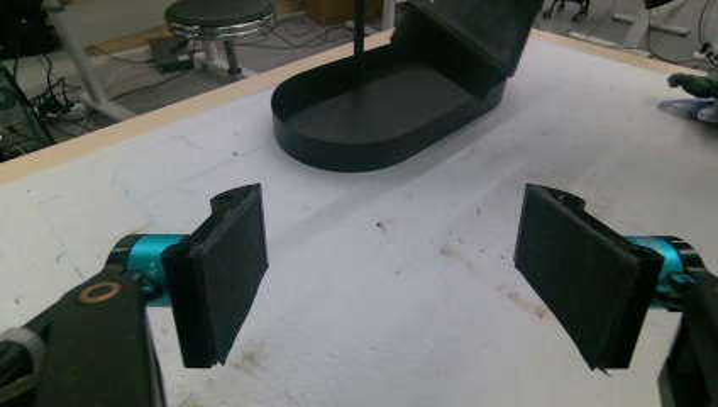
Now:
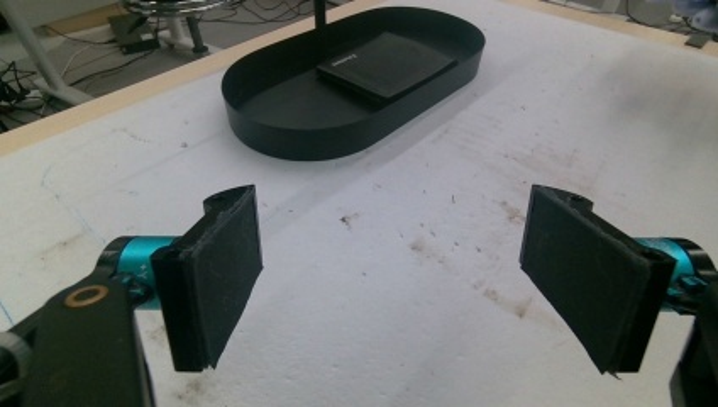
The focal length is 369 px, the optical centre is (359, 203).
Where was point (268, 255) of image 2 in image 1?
[310, 252]
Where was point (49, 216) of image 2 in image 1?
[120, 208]
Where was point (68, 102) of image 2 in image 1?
[108, 116]
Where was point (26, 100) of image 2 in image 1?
[70, 113]
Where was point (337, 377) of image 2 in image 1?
[374, 358]
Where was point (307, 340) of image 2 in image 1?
[347, 325]
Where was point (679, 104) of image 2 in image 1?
[696, 135]
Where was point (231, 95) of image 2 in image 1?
[279, 110]
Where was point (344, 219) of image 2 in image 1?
[380, 224]
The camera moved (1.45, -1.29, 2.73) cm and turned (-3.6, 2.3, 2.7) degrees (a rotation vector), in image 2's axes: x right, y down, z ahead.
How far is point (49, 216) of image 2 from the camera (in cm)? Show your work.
Match in image 1: (120, 208)
Lens distortion: small
Corrected for the turn = (120, 208) rotated by (3.6, -2.3, -2.7) degrees = (98, 197)
Parallax in x = 98 - 49 = 49 px
Pixels from centre = 98 - 359 = -261 px
Depth = (focal length * move right - pixels from centre * move ahead) / parallax = (369 * 1.45 - (-261) * 2.73) / 49 = (535.05 - (-712.53)) / 49 = 1247.58 / 49 = 25.5 cm
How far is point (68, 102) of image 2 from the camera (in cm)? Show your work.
Match in image 1: (108, 116)
Lens distortion: small
Corrected for the turn = (108, 116) rotated by (3.6, -2.3, -2.7) degrees = (77, 101)
Parallax in x = 77 - 68 = 9 px, too small to triangulate
Estimated depth: about 139.7 cm
